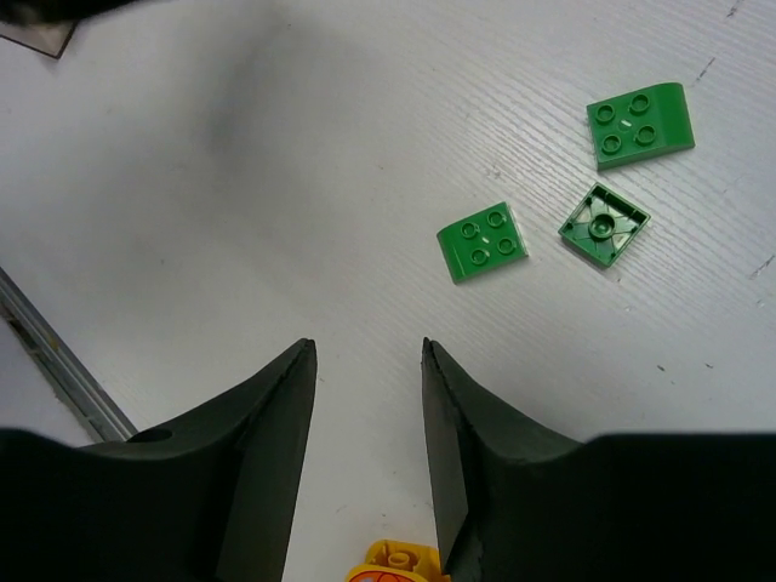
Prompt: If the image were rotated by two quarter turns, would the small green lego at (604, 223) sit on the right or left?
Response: left

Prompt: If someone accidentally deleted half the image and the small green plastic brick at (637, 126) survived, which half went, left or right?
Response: left

